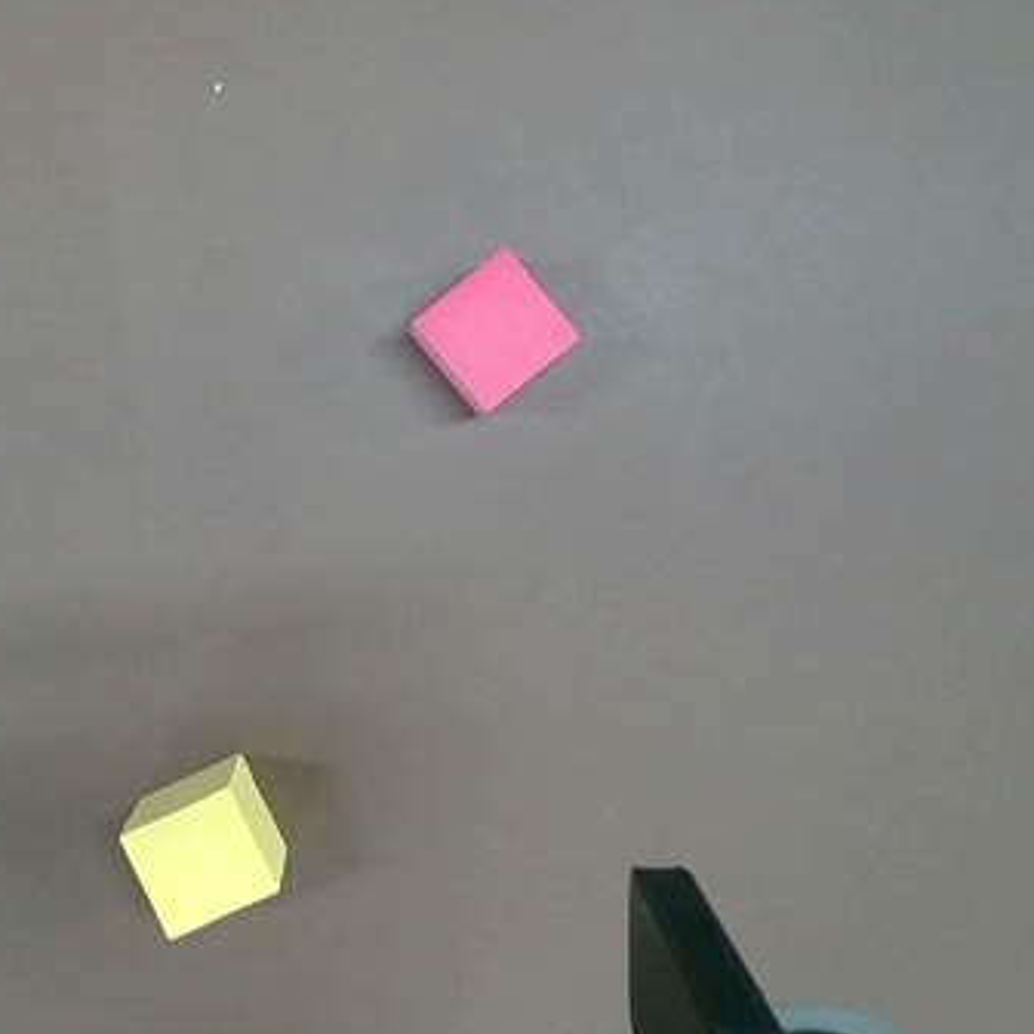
Could you tell me the width of the yellow cube at (x=204, y=841)? Tell me briefly.
2.8 inches

how wide is the pink foam cube at (x=496, y=330), more than 5 inches? Return a boolean.
false

What's the range from the camera to the yellow cube at (x=204, y=841)? Tell me briefly.
That's 23.5 inches.

How far does the camera sit from the pink foam cube at (x=496, y=330)? Tell me briefly.
23.0 inches.

